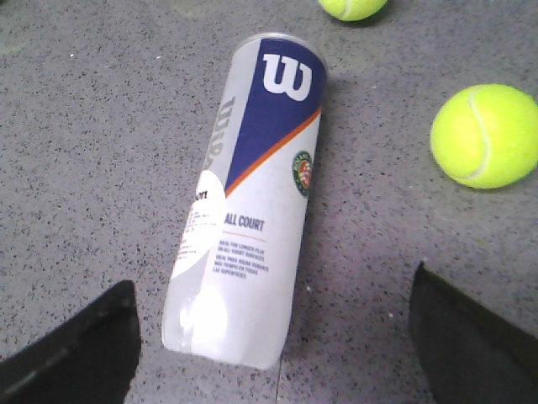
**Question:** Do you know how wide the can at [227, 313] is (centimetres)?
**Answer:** 6.9 centimetres

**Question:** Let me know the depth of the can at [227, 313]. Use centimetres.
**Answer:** 21.8 centimetres

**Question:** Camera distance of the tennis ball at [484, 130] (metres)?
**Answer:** 0.248 metres

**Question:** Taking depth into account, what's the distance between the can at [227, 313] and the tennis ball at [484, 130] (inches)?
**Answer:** 7.2 inches

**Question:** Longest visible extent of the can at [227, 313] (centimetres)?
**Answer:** 21.3 centimetres

